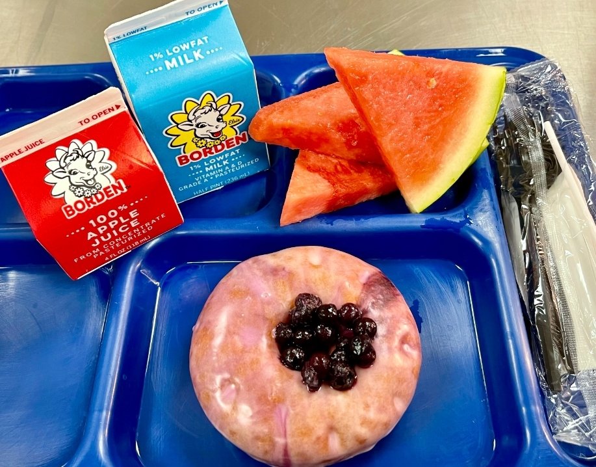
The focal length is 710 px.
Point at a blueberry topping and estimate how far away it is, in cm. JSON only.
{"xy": [325, 343], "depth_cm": 36.6}
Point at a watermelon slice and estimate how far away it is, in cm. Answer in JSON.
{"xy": [422, 115], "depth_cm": 42.1}
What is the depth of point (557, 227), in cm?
41.2
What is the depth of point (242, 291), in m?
0.393
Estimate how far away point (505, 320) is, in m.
0.400
